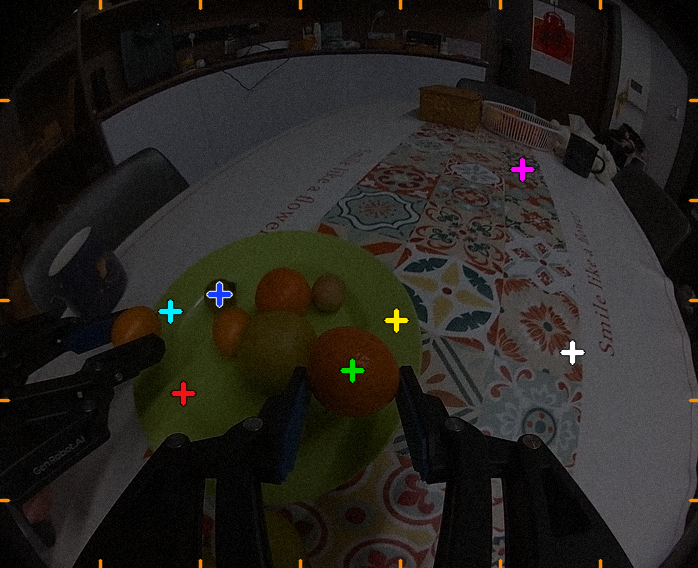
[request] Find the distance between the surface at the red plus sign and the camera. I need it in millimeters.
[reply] 155
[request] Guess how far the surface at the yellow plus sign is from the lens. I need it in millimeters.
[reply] 177
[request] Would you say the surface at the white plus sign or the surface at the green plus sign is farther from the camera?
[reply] surface at the white plus sign
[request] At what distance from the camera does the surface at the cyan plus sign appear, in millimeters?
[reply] 190
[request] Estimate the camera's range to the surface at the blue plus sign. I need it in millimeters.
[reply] 187
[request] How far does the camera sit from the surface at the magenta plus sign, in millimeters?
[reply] 397
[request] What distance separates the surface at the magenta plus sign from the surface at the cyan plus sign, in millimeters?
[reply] 585
